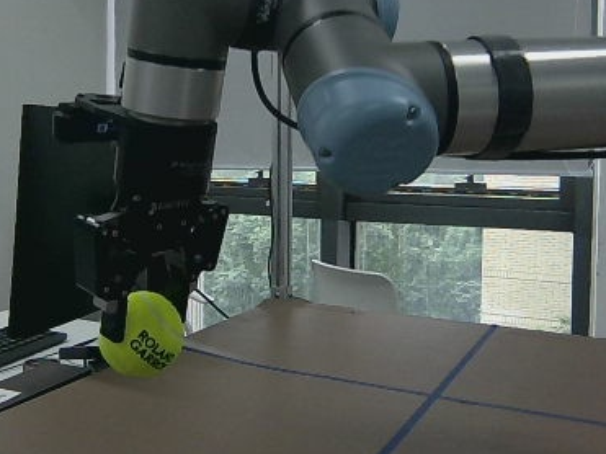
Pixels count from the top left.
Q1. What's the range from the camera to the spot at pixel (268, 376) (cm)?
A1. 98.9 centimeters

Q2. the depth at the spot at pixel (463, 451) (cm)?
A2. 78.0 centimeters

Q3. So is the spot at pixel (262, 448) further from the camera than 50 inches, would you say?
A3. Nope

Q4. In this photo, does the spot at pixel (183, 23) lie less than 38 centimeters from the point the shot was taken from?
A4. Nope

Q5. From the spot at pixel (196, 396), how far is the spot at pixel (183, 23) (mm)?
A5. 526 millimeters

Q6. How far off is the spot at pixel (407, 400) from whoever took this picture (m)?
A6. 0.917 meters

